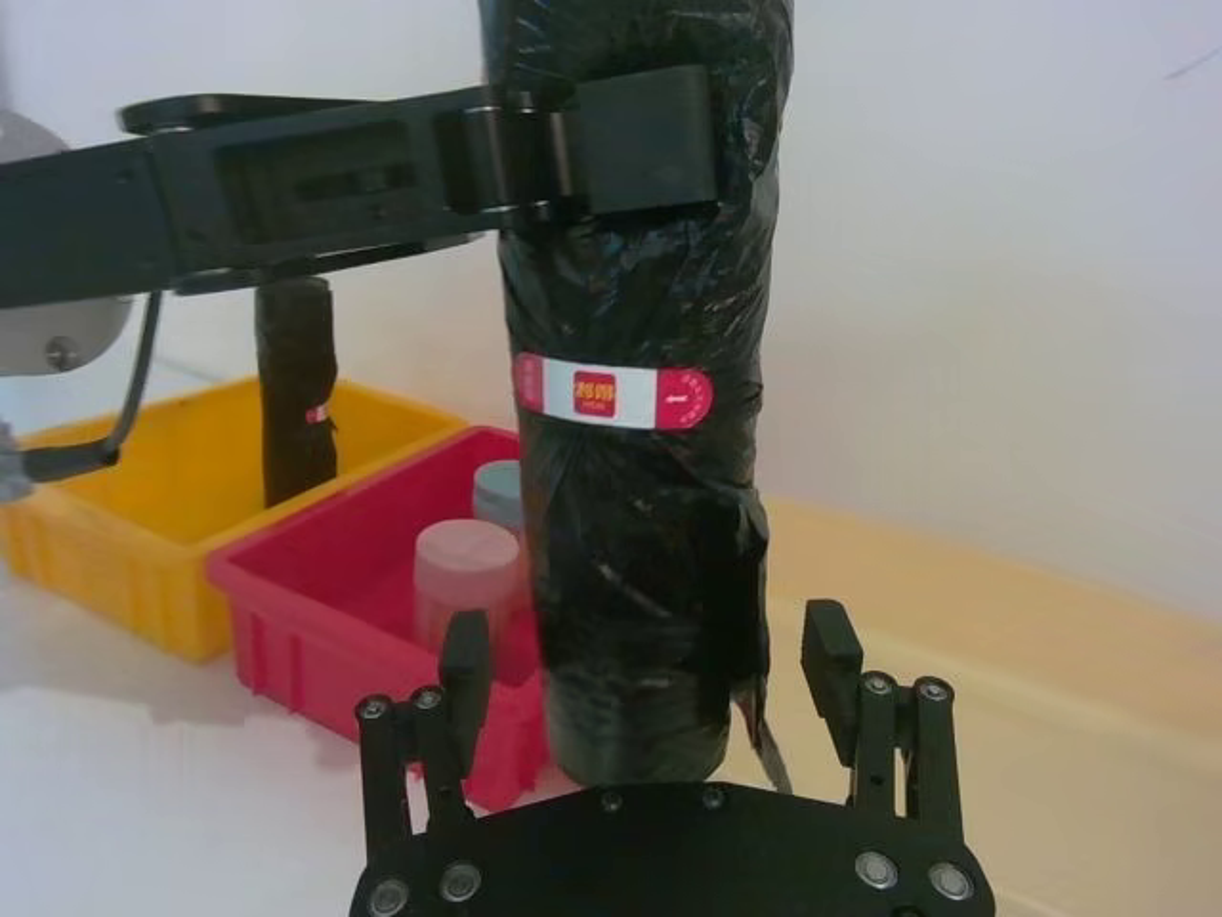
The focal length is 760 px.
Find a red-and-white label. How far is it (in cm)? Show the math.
Pixel: (604, 396)
Endpoints: (516, 385), (710, 403)
Apparent size = √((710 - 516)² + (403 - 385)²) = 195 px
True size ≈ 3.4 cm
Distance from the camera = focal length · true size / apparent size = 760 · 3.4 / 195 = 13.3 cm
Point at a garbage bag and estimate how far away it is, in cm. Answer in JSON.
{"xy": [634, 310], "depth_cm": 11.9}
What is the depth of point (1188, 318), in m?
0.428
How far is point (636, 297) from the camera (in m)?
0.118
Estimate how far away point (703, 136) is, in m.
0.107
